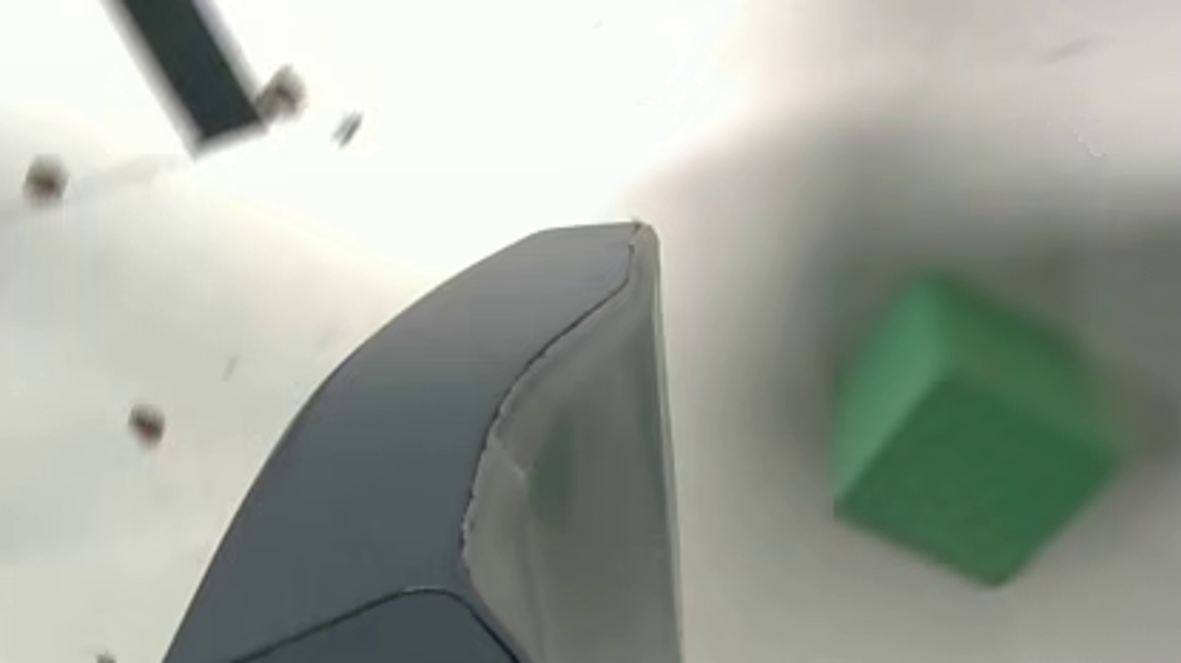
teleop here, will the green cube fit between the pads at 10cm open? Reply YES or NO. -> YES
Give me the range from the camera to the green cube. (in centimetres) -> 19.9cm, roughly.
